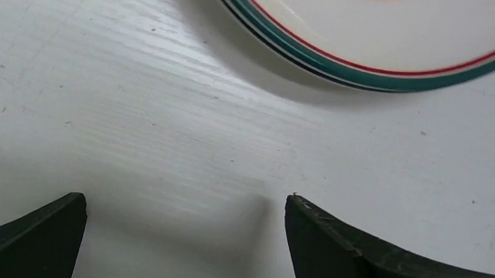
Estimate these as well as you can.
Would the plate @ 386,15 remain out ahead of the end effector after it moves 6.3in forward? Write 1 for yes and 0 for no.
0
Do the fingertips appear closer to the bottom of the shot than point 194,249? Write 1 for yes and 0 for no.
0
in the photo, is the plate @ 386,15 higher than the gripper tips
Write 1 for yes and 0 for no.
1
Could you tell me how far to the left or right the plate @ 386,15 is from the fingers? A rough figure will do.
9cm to the right
